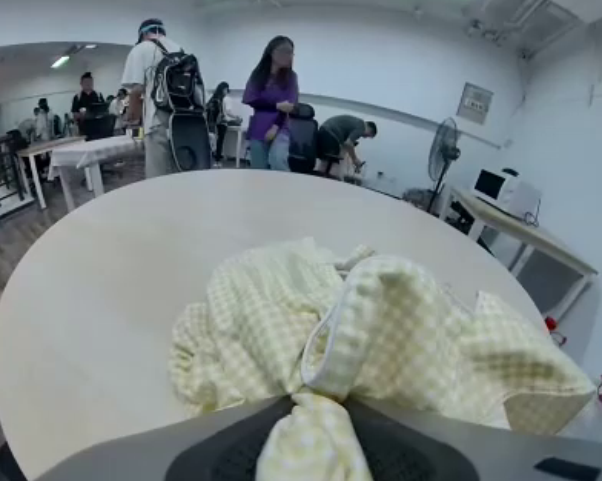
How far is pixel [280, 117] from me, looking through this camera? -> Looks like 1.979 m.
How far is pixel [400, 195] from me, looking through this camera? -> Looks like 4.717 m.
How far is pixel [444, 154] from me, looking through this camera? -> Looks like 2.699 m.
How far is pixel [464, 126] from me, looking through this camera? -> Looks like 3.588 m.
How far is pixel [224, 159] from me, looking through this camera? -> Looks like 5.925 m.
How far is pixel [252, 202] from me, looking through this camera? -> Looks like 0.553 m.
